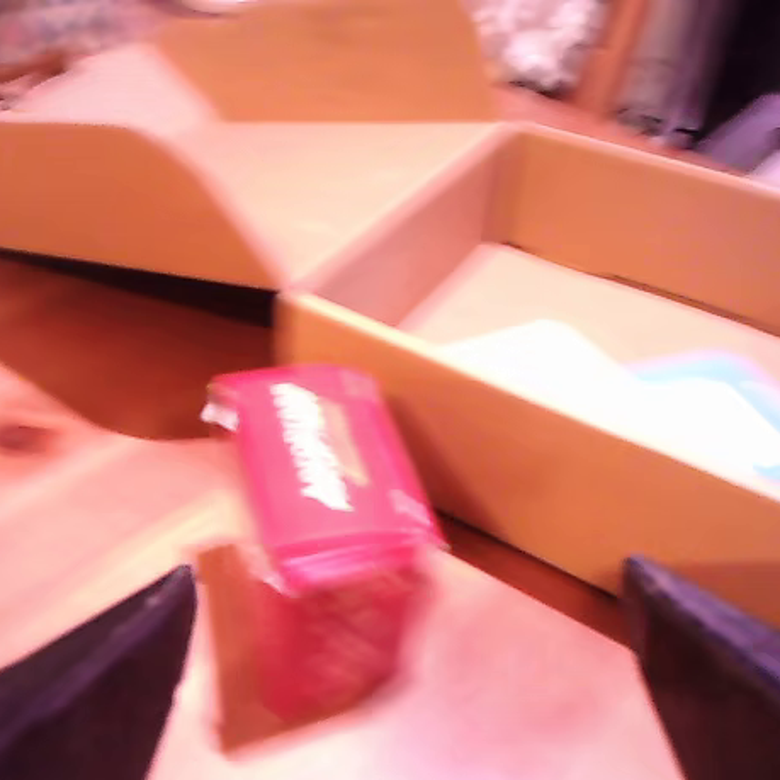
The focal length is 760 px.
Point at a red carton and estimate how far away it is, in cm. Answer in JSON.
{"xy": [347, 531], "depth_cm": 18.7}
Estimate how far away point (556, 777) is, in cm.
21.1
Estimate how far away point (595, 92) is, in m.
0.67
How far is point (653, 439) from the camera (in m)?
0.21
